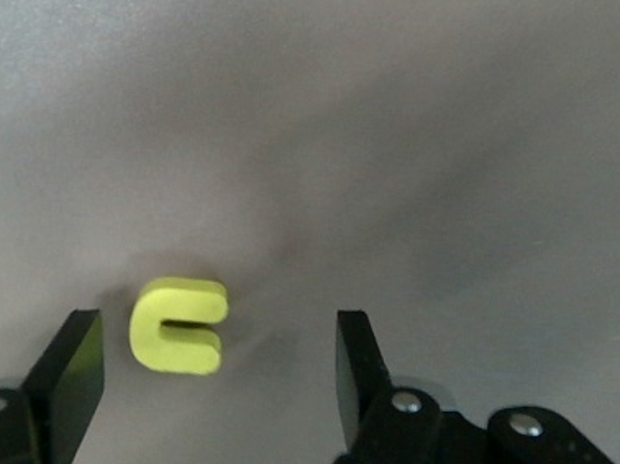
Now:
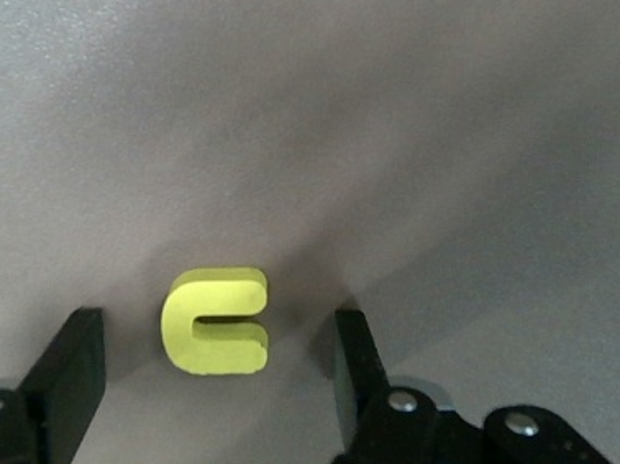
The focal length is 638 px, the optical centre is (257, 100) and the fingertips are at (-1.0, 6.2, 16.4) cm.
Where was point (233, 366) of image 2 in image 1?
[190, 366]
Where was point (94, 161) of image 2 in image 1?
[90, 172]
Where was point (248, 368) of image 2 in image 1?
[202, 369]
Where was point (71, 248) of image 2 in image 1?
[59, 251]
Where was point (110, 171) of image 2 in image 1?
[104, 182]
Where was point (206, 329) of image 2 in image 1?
[170, 332]
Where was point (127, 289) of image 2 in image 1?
[103, 290]
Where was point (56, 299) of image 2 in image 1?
[43, 298]
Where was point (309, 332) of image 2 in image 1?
[256, 340]
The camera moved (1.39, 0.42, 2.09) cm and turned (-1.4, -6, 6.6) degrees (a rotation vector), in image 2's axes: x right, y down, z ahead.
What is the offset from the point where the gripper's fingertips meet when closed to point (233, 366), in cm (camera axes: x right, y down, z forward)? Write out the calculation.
In image 1: (190, 366)
Lens distortion: small
With the camera's turn undone = (190, 366) rotated by (1.4, 6, -6.6) degrees = (287, 349)
Shift in x = 287 - 233 = 54 px
Pixels from centre = 287 - 257 = 30 px
Depth = (focal length · move right - pixels from centre · move ahead) / shift = (638 · 1.39 - 30 · 2.09) / 54 = (886.82 - 62.7) / 54 = 824.12 / 54 = 15.3 cm
Right of the camera = (x - centre x) · depth / focal length = (233 - 257) · 15.3 / 638 = -0.6 cm
Down from the camera = (y - centre y) · depth / focal length = (366 - 100) · 15.3 / 638 = 6.4 cm
Offset = (right, down, depth) - fingertips = (-0.6, 6.4, 15.3) - (-1.0, 6.2, 16.4) = (0.4, 0.2, -1.1) cm
Between the fingers? yes
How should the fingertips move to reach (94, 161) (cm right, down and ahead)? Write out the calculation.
In image 1: (90, 172)
Lens distortion: small
With the camera's turn undone = (90, 172) rotated by (1.4, 6, -6.6) degrees = (168, 169)
Shift in x = 168 - 94 = 74 px
Pixels from centre = 168 - 257 = -89 px
Depth = (focal length · move right - pixels from centre · move ahead) / shift = (638 · 1.39 - (-89) · 2.09) / 74 = (886.82 - (-186.01)) / 74 = 1072.83 / 74 = 14.5 cm
Right of the camera = (x - centre x) · depth / focal length = (94 - 257) · 14.5 / 638 = -3.7 cm
Down from the camera = (y - centre y) · depth / focal length = (161 - 100) · 14.5 / 638 = 1.4 cm
Offset = (right, down, depth) - fingertips = (-3.7, 1.4, 14.5) - (-1.0, 6.2, 16.4) = (-2.7, -4.8, -1.9) cm
Between the fingers? no
